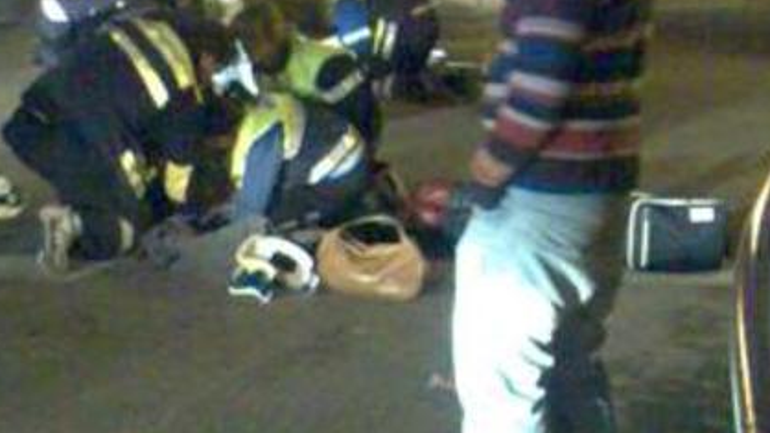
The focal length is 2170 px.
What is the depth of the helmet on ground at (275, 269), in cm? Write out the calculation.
Endpoints: (231, 278), (320, 278)
Physical size ~ 36.3 cm
Size in the image = 320 - 231 = 89 px
Depth = focal length * physical size / size in the image = 2170 * 36.3 / 89 = 885.1 cm
